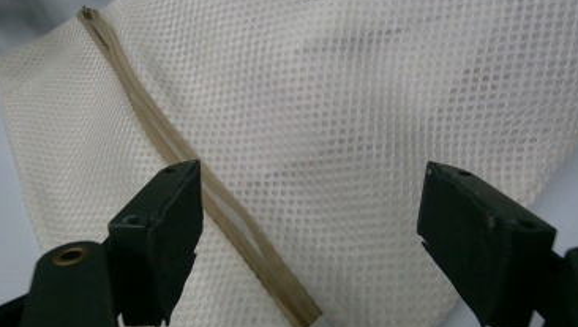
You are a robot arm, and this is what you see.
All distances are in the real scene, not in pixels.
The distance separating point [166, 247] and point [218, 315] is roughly 73 millimeters.
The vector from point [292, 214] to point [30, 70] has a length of 216 millimeters.
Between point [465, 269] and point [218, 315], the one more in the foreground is point [465, 269].
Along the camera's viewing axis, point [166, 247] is 74 millimeters out.
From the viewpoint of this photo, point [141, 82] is 181 millimeters away.
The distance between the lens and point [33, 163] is 185 millimeters.
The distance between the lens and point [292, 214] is 152 millimeters.
